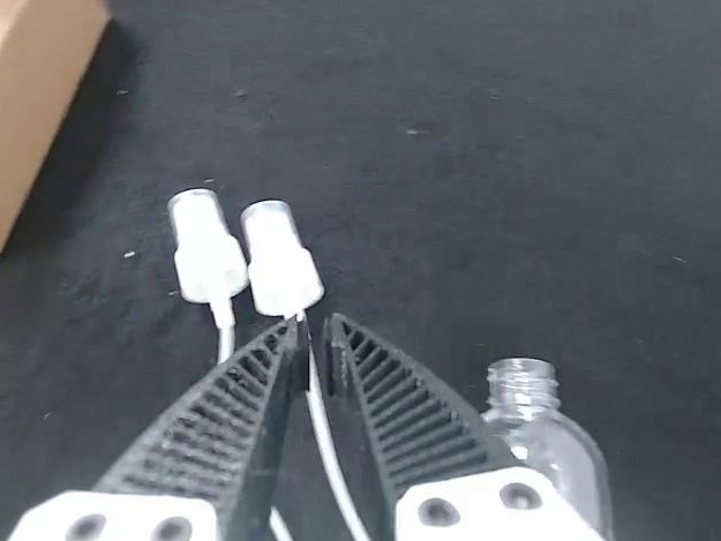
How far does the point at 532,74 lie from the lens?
253 millimetres

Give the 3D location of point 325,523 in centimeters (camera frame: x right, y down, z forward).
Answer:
(-1.1, 8.1, 16.9)

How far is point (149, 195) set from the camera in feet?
0.740

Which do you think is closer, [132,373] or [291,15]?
[132,373]

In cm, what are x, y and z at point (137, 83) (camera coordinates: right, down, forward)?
(-11.0, -9.2, 25.5)

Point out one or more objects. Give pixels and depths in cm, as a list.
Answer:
- uncapped bottle [542, 423]: 15.1 cm

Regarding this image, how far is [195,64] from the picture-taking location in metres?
0.261

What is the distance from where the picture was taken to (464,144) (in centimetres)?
23.5

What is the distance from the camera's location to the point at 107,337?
7.76 inches

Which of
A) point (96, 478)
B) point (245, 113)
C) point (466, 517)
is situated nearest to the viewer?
point (466, 517)

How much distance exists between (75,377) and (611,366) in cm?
19.4

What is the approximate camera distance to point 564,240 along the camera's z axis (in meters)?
0.213

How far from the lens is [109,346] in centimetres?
19.5

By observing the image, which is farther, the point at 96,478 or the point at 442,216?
the point at 442,216

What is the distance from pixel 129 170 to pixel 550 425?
0.198 metres

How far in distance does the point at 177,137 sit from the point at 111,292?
79 mm

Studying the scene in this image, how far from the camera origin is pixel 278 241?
195 mm
